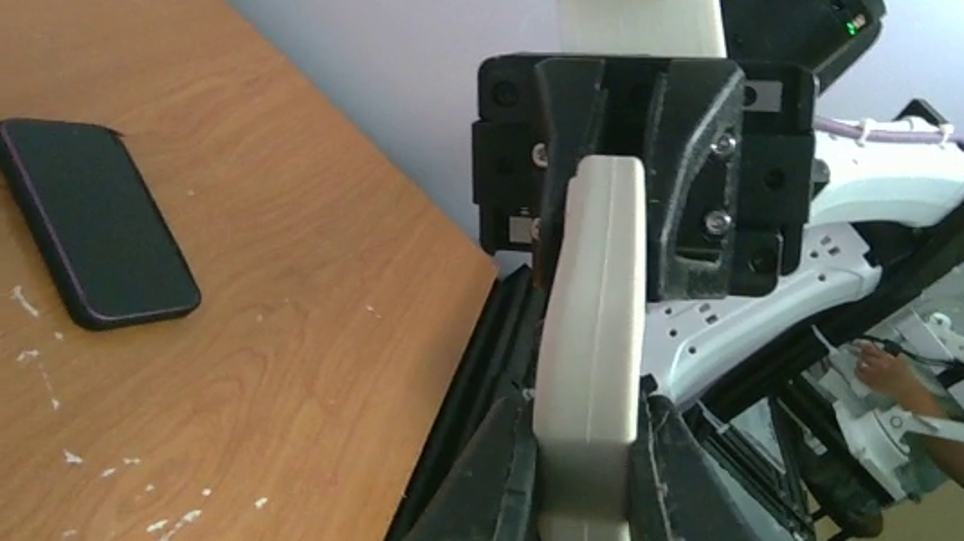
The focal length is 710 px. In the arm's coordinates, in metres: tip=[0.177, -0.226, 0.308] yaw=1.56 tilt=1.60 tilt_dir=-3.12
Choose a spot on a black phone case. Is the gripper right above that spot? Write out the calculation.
Black phone case: at (85, 316)
Going straight down, the gripper lands: below the image
Error right in the image ≈ -0.090 m
Error up in the image ≈ 0.246 m
Image right, in the arm's axes = (cos(yaw), sin(yaw)) = (cos(1.56), sin(1.56)) = (0.011, 1.000)
Image up, in the arm's axes = (-sin(yaw), cos(yaw)) = (-1.000, 0.011)
Move = error right × image right + error up × image up = -0.090 × (0.011, 1.000) + 0.246 × (-1.000, 0.011) = (-0.247, -0.087) m
New position = tip + move = (0.177, -0.226) + (-0.247, -0.087) = (-0.070, -0.313) m
Length of the move = √((-0.247)² + (-0.087)²) = 0.262 m
Lined up (within 0.02 m)? 0.262 ≥ 0.02, so no
